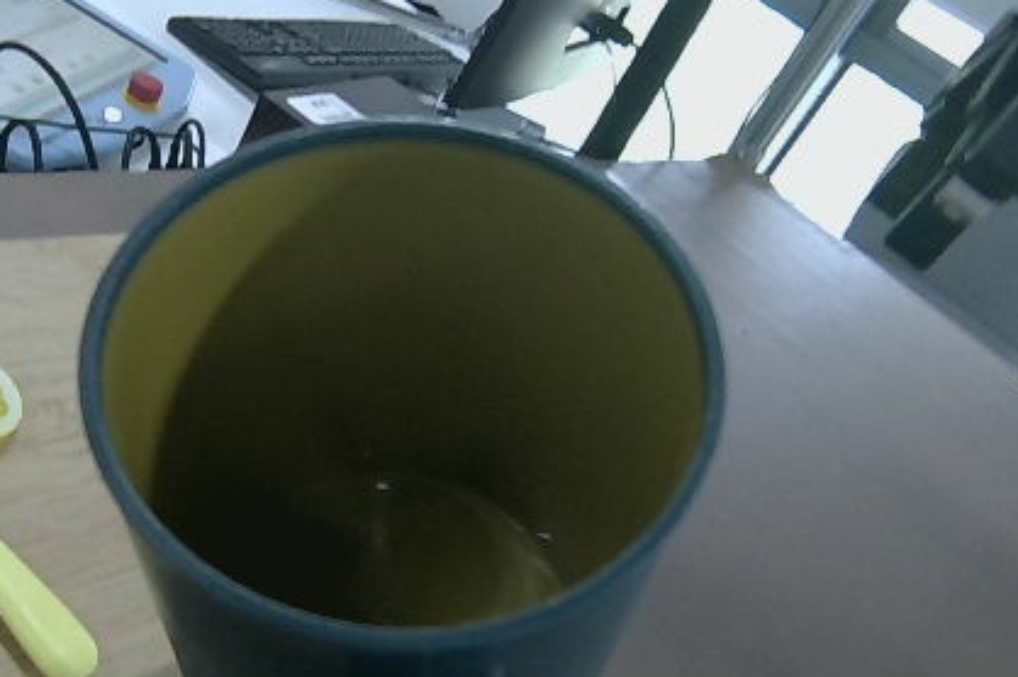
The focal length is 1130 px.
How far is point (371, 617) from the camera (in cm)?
18.7
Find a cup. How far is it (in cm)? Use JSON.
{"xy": [400, 366], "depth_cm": 18.2}
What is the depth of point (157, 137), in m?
0.866
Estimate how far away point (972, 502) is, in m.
0.886
